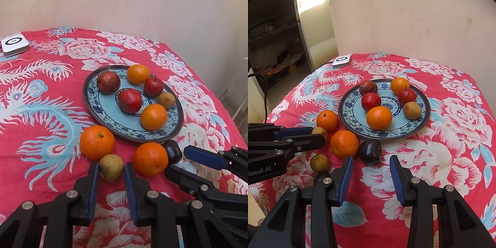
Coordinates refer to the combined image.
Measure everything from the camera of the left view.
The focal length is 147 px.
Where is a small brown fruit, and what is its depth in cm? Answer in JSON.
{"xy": [111, 168], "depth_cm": 11.8}
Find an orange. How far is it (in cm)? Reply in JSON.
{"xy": [151, 158], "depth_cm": 13.0}
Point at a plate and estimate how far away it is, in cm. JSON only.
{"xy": [92, 99], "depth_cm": 18.4}
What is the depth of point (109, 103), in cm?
19.1
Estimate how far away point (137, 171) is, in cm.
14.4
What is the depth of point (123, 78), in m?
0.232
